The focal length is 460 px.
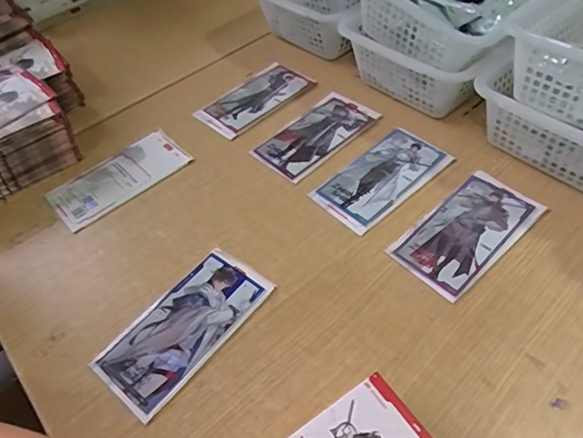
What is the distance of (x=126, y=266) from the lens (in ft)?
1.598

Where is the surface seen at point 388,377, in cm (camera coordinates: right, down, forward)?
(8.2, 13.4, 39.1)

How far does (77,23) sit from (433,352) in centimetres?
83.0

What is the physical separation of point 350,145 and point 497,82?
182 millimetres

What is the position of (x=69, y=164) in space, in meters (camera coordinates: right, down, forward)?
(-0.289, -0.070, 0.601)

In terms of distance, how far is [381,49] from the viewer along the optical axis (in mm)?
581

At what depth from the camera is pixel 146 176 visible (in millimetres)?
572

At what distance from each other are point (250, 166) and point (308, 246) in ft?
0.464

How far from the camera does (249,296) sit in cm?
44.8

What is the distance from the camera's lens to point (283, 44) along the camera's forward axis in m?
0.762

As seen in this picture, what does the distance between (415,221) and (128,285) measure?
1.006 ft

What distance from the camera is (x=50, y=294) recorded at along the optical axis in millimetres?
475

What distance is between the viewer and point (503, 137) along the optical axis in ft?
1.751

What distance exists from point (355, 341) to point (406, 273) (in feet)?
0.294

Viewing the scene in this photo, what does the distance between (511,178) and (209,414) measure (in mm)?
406

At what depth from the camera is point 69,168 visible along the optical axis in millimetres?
604

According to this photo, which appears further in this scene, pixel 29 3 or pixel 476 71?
pixel 29 3

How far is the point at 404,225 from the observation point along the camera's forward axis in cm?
49.2

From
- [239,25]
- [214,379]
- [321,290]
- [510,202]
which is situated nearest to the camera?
[214,379]

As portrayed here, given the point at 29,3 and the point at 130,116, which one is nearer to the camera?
the point at 130,116

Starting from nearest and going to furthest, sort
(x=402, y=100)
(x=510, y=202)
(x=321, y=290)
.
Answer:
(x=321, y=290) < (x=510, y=202) < (x=402, y=100)

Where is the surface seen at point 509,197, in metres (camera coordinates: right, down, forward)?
(0.239, -0.024, 0.506)

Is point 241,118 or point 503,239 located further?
point 241,118
